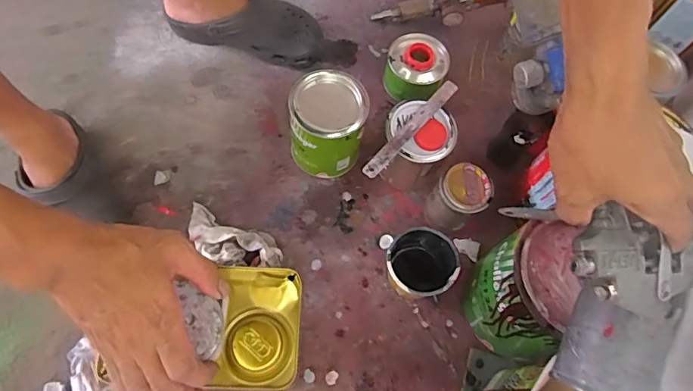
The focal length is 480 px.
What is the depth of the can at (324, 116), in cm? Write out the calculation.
Opposite edges: (328, 68), (328, 178)
Physical span ~ 16.2 cm
Span in the image = 178 - 68 = 110 px
Distance from the camera = focal length * physical span / span in the image = 480 * 16.2 / 110 = 70.7 cm
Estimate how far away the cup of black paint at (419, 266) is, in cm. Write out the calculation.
Opposite edges: (386, 262), (460, 262)
Physical span ~ 10.4 cm
Span in the image = 460 - 386 = 74 px
Distance from the camera = focal length * physical span / span in the image = 480 * 10.4 / 74 = 67.5 cm
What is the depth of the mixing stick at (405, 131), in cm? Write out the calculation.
Opposite edges: (454, 83), (367, 176)
Physical span ~ 17.9 cm
Span in the image = sqrt((454 - 367)**2 + (176 - 83)**2) = 127 px
Distance from the camera = focal length * physical span / span in the image = 480 * 17.9 / 127 = 67.7 cm
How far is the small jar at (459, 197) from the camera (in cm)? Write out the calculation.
Opposite edges: (430, 225), (484, 171)
Physical span ~ 11.2 cm
Span in the image = sqrt((484 - 430)**2 + (225 - 171)**2) = 76 px
Distance from the camera = focal length * physical span / span in the image = 480 * 11.2 / 76 = 70.7 cm
